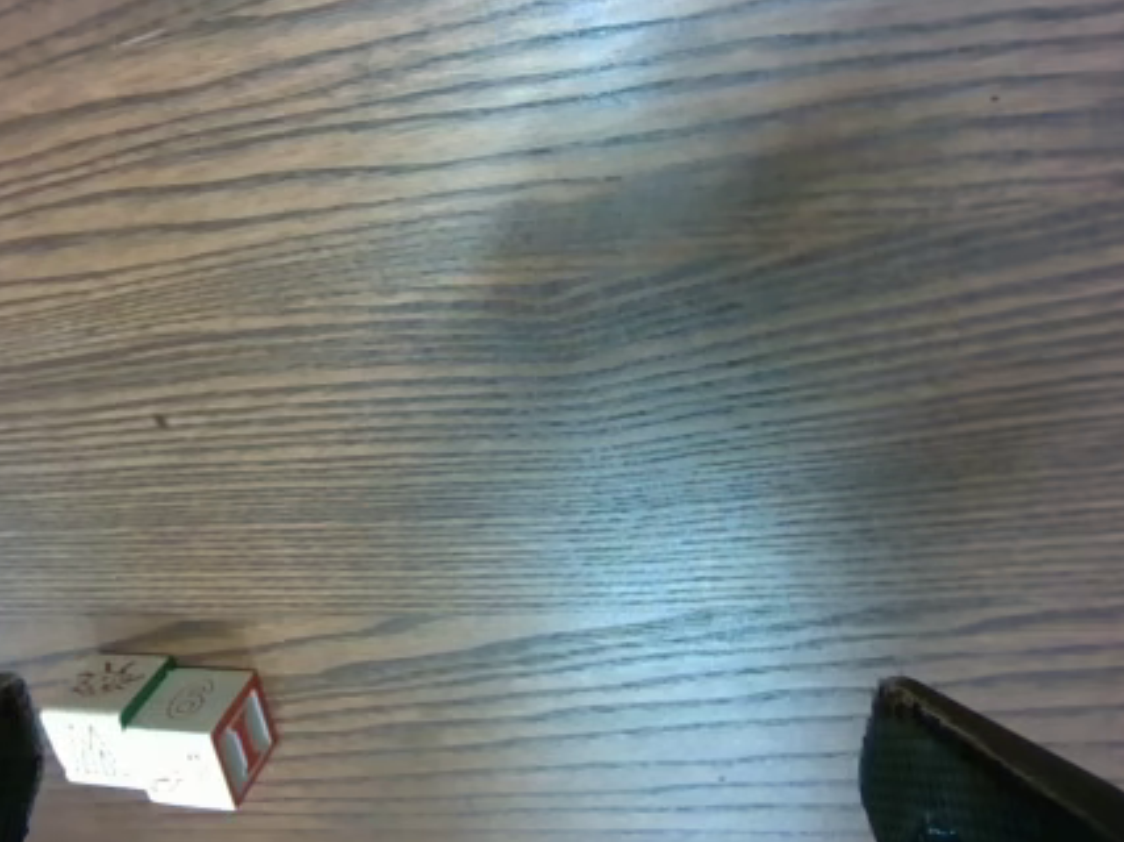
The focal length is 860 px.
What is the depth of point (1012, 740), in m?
0.075
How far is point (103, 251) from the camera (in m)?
0.226
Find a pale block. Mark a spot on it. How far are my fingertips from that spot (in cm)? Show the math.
Where the fingertips would meet: pixel (443, 722), depth ≈ 9.5 cm
Pale block: pixel (103, 688), depth ≈ 27.0 cm
Forward = object depth - fingertip depth = 27.0 - 9.5 = 17.5 cm
Right of the fingertips ≈ -10.8 cm
Down from the fingertips ≈ 5.4 cm
Straight-line distance = √(forward² + right² + down²) = √(17.5² + (-10.8)² + 5.4²) = 21.3 cm
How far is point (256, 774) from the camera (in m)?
0.272
